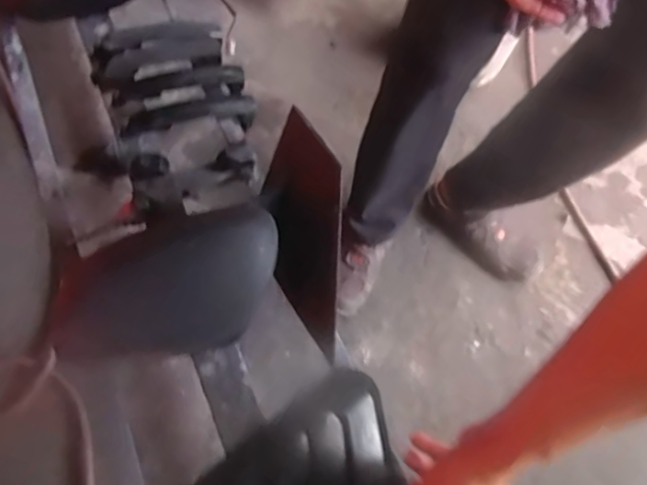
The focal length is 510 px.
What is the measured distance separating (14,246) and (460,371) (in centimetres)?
85.9

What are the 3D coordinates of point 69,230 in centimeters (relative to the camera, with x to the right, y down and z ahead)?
(-30.6, -1.5, 61.7)

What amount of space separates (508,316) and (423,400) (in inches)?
9.45

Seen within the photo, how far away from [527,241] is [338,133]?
1.506 feet

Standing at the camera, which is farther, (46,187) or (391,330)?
(391,330)

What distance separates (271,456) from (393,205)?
1.537 feet

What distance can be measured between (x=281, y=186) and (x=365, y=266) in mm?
435

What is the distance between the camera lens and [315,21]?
124.3 cm

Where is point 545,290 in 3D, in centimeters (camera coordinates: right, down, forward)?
(43.6, 9.5, 100.6)

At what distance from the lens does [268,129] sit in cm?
109.9

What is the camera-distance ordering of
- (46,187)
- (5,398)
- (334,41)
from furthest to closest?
(334,41) > (5,398) > (46,187)

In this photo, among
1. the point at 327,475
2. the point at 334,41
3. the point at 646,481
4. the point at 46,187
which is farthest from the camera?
the point at 334,41

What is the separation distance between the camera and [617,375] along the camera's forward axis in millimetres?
318

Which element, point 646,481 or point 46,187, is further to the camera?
point 646,481

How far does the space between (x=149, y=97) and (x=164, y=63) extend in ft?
0.195

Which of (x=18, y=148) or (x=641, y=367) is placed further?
(x=18, y=148)

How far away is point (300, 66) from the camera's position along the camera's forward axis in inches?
46.16

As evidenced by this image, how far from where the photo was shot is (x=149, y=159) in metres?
0.641

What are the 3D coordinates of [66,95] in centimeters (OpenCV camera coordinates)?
(-57.6, -33.1, 114.8)

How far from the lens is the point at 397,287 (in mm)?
972

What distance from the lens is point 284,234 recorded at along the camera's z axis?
54.4cm

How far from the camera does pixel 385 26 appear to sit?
1259 millimetres

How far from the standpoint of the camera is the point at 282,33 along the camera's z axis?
1208 mm
